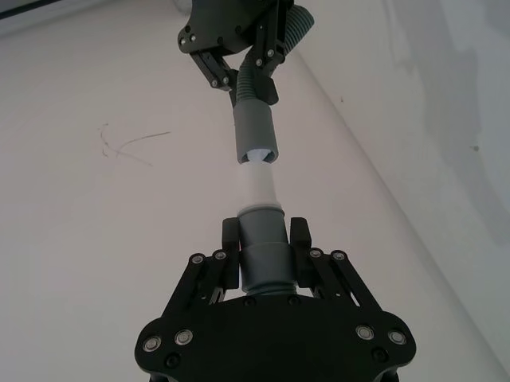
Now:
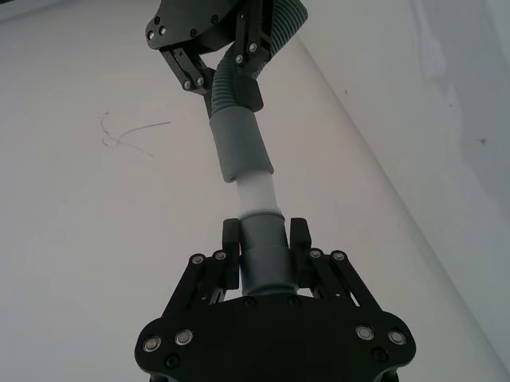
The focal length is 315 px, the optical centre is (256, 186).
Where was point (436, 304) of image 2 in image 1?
[436, 309]
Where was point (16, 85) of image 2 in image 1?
[17, 98]
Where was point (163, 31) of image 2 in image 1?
moved
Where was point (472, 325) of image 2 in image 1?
[472, 330]
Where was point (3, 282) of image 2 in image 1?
[4, 294]
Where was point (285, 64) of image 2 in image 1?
[282, 74]
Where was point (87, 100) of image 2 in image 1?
[87, 112]
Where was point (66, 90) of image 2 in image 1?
[66, 102]
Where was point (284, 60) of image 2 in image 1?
[280, 69]
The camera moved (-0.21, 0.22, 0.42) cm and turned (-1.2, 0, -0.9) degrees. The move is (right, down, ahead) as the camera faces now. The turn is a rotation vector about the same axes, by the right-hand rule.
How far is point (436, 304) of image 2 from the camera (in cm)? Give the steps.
Match in image 1: (436, 309)
Lens distortion: small
With the camera's turn undone = (436, 309) rotated by (1.2, 0, 0.9) degrees = (433, 304)
Shift in x = 433 - 436 = -3 px, too small to triangulate
Estimated depth ≈ 42.8 cm
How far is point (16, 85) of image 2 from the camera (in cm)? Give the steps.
Match in image 1: (17, 98)
Lens distortion: small
With the camera's turn undone = (17, 98) rotated by (1.2, 0, 0.9) degrees = (17, 87)
Shift in y = 87 - 85 = 2 px, too small to triangulate
Estimated depth ≈ 54.8 cm
